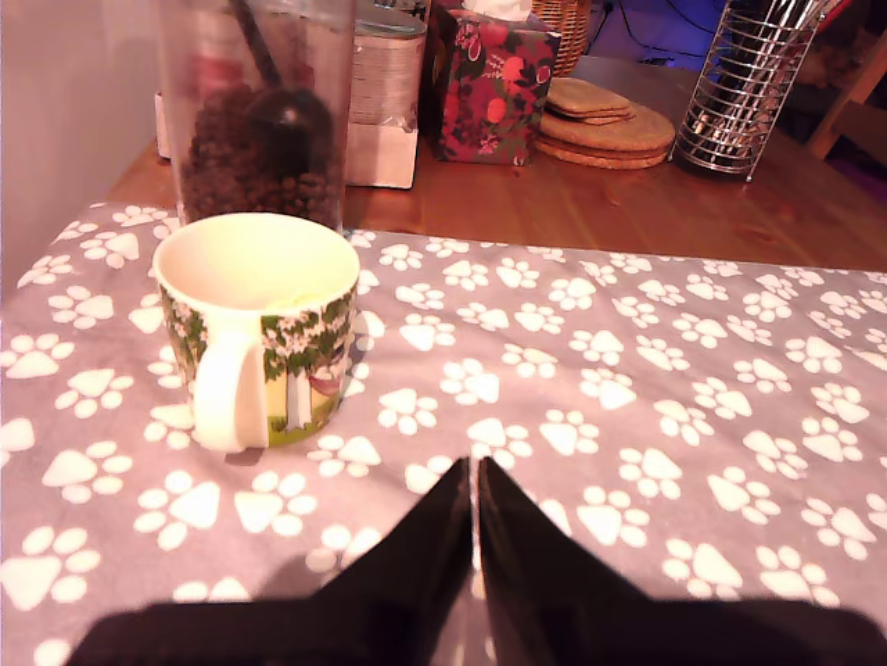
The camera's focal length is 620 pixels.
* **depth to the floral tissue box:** 55.9 centimetres
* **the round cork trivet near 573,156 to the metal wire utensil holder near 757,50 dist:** 19.1 centimetres
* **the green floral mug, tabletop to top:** 7.7 centimetres
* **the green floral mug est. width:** 7.5 centimetres
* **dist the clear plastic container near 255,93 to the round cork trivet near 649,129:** 47.7 centimetres
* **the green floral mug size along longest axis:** 10.7 centimetres
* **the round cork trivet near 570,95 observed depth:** 66.8 centimetres
